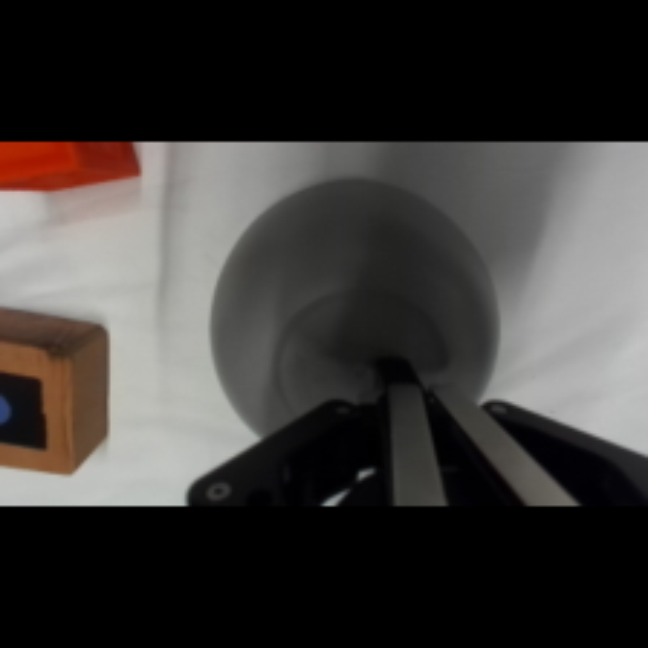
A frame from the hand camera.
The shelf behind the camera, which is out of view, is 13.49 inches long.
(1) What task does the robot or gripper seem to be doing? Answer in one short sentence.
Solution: The gripper seems to be reaching into or holding a round grey container.
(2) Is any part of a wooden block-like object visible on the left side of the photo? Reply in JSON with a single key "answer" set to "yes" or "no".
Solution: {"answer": "yes"}
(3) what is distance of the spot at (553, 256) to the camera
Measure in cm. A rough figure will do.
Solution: Around 21 cm
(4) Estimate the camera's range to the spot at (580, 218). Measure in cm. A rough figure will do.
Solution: Around 20 cm
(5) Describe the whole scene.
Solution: A black and silver gripper extends up from the bottom of the view over a round grey, bowl-like object on a white surface. To the left are a brown wooden block with a dark panel bearing a blue mark and, above it, part of a bright orange-red object. Black bars run across the top and bottom of the image.
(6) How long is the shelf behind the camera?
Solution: 13.49 inches
